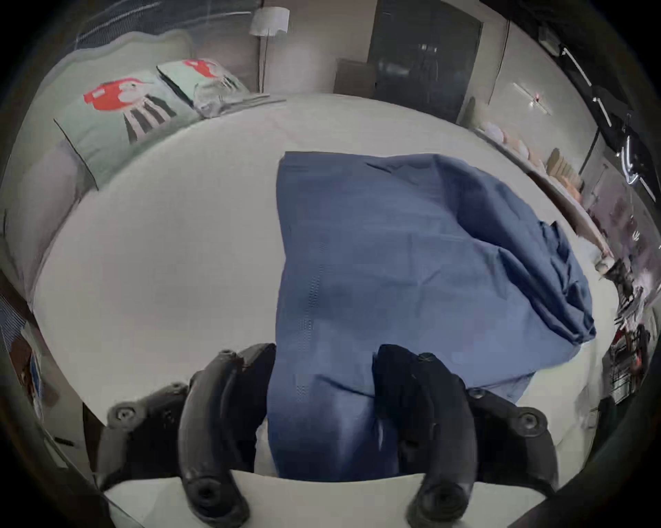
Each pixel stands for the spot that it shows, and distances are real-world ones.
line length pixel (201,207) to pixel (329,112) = 502 millimeters
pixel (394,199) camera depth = 198 millimeters
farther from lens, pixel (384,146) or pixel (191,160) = Pixel (384,146)
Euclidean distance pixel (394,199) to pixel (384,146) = 188 millimeters
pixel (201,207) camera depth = 171 millimeters
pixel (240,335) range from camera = 107 millimeters
